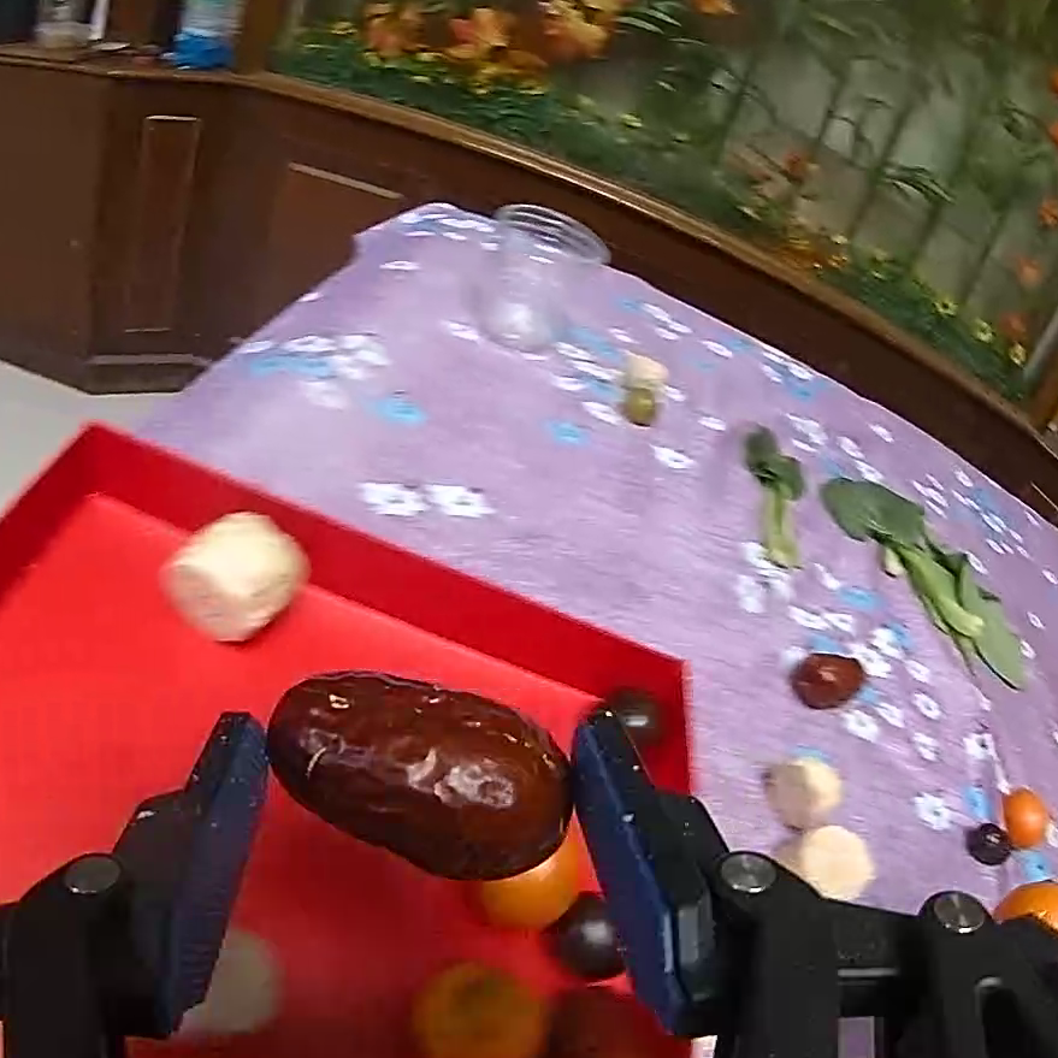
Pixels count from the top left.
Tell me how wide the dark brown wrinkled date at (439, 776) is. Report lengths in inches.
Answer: around 1.1 in
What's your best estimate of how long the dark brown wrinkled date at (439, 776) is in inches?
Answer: around 2.0 in
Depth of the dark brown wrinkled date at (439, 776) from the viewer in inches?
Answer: around 4.3 in
